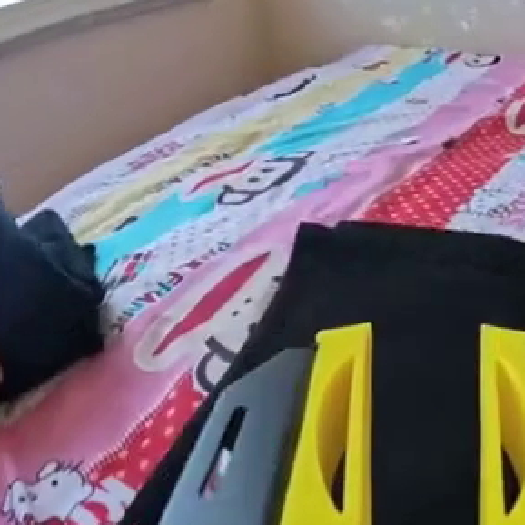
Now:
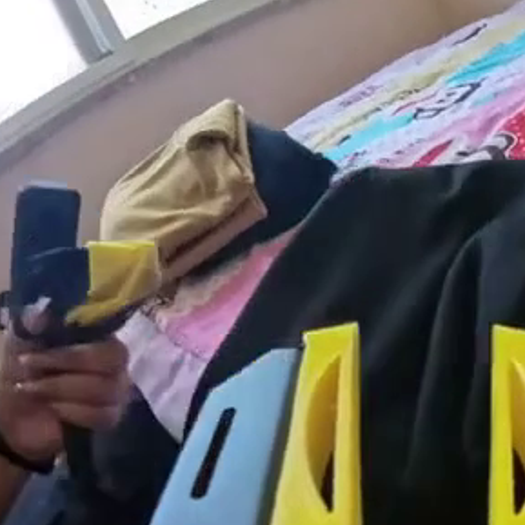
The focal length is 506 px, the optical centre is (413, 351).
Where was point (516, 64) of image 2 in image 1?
[350, 137]
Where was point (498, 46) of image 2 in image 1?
[328, 107]
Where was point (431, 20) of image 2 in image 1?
[252, 63]
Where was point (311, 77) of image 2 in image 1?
[102, 118]
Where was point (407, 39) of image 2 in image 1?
[222, 78]
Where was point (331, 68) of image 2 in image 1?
[130, 105]
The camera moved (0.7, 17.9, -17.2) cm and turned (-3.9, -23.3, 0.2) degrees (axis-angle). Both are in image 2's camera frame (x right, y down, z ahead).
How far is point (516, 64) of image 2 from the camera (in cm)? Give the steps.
Same point in image 1: (350, 137)
Lens distortion: too large to triangulate
Depth by eye ≈ 101.4 cm
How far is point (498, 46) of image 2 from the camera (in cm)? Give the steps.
Same point in image 1: (328, 107)
Lens distortion: too large to triangulate
Depth by eye ≈ 117.4 cm
